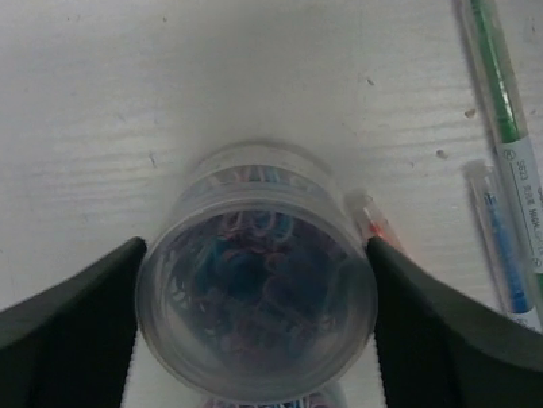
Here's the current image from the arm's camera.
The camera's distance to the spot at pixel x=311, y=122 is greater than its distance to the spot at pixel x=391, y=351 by 4.5cm.
